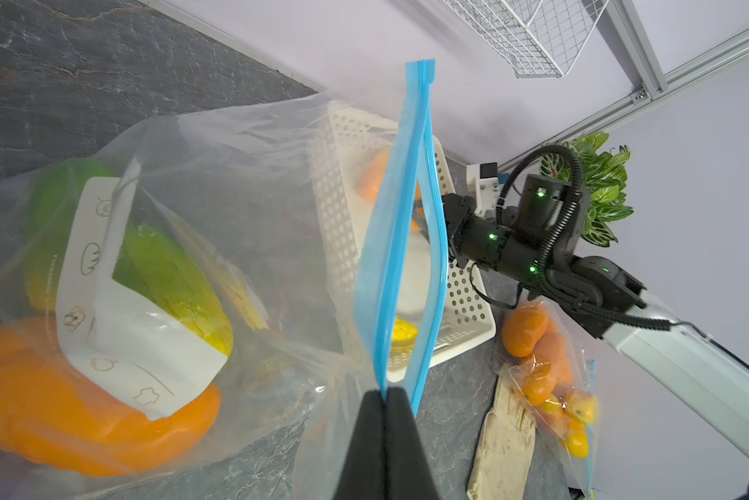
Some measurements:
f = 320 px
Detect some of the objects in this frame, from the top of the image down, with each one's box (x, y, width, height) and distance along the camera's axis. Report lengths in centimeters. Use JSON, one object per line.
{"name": "green potted plant", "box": [540, 131, 93, 116], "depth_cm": 54.5}
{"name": "orange toy vegetable", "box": [501, 302, 49, 56], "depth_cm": 63.7}
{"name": "orange toy vegetable", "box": [534, 332, 40, 58], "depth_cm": 62.5}
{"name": "orange toy vegetable", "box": [516, 356, 40, 49], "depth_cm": 57.5}

